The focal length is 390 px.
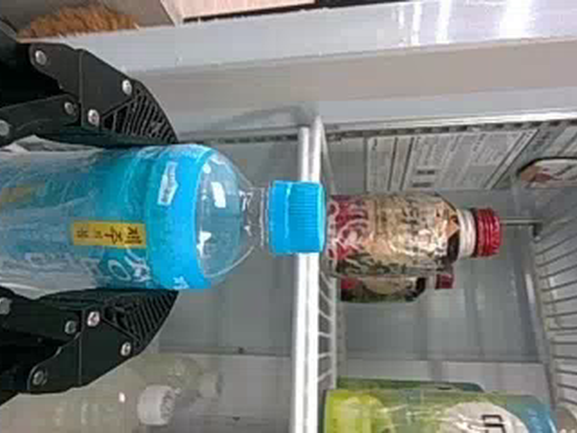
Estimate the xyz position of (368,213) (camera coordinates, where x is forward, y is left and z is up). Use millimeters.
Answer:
(282, -58, 2)

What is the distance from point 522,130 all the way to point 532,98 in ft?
0.15

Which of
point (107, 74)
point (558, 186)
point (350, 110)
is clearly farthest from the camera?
point (558, 186)

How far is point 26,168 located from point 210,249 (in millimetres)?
87

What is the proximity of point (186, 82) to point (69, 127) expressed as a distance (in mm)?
162

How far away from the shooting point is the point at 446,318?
0.56 m

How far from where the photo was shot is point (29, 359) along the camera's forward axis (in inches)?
4.39

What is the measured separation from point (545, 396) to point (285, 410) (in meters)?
0.34

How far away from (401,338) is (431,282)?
174 millimetres

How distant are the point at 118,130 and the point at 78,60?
1.12 inches

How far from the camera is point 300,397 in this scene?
0.747ft

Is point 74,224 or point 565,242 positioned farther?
point 565,242

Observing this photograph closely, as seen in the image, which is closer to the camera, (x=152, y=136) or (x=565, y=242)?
(x=152, y=136)

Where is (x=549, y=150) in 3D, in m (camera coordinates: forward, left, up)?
(0.342, -0.235, 0.060)

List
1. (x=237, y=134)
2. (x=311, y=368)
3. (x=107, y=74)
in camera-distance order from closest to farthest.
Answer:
1. (x=107, y=74)
2. (x=311, y=368)
3. (x=237, y=134)

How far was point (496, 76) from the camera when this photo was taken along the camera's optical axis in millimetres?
255

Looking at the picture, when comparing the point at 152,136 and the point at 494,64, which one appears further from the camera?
the point at 494,64

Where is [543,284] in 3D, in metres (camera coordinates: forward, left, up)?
(0.521, -0.350, -0.093)

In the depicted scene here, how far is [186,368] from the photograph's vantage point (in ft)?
1.42

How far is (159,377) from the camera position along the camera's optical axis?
0.42 m

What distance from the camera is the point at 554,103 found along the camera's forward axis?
27.8cm

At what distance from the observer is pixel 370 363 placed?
1.801 ft

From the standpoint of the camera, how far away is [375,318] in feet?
1.89
